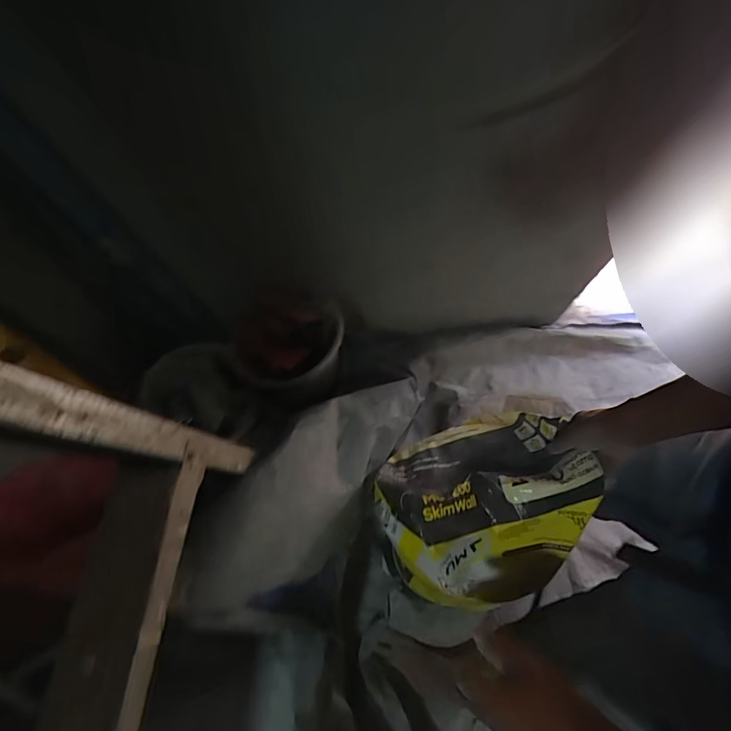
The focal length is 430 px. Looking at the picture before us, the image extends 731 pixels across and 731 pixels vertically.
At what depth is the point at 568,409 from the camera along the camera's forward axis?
1.148m

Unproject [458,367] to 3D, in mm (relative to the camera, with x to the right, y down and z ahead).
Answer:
(253, 5, 1153)

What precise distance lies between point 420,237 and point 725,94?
55.6 centimetres

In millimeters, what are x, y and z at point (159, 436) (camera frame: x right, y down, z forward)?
(-190, 65, 391)

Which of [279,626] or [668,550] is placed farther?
[279,626]

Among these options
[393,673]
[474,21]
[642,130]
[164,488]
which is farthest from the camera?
[393,673]

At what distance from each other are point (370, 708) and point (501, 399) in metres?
0.724

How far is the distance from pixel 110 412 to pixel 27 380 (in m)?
0.071

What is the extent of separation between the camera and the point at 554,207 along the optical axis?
840 mm

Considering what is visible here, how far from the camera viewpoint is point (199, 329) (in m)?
0.947

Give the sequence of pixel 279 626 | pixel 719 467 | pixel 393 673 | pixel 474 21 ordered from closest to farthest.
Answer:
1. pixel 474 21
2. pixel 719 467
3. pixel 279 626
4. pixel 393 673

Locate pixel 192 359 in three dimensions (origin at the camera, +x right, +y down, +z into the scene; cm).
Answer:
(-36.7, -1.2, 89.9)

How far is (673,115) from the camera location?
729 mm

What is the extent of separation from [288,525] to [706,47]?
0.928 m

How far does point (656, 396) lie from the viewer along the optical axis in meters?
0.508

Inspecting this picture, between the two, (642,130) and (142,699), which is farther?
(642,130)

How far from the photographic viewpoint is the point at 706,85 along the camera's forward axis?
0.699m

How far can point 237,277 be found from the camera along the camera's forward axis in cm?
85.8

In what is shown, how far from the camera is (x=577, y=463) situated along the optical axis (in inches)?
23.27

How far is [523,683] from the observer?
1.319 feet

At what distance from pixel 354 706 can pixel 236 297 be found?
2.667 feet

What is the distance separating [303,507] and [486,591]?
328 millimetres

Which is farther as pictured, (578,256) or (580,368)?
(580,368)
